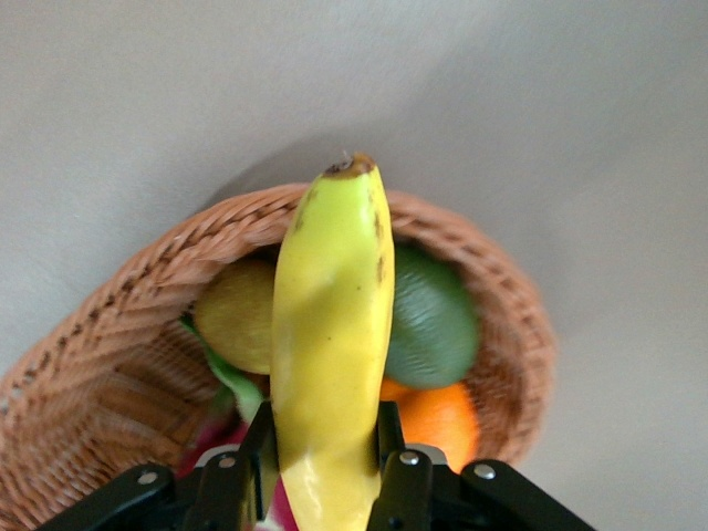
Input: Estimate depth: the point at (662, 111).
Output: about 9.5 in
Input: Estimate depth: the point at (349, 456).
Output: about 5.4 in
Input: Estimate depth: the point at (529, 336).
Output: about 8.4 in
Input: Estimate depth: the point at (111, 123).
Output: about 8.9 in
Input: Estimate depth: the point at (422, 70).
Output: about 8.9 in
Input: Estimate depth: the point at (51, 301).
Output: about 10.3 in
